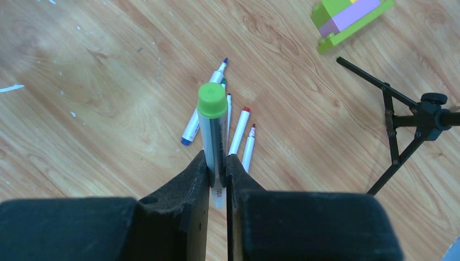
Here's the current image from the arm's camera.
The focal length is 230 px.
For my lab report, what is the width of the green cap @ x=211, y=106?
I'd put it at 1.0 cm.
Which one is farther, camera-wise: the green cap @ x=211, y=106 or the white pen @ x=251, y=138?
The white pen is further.
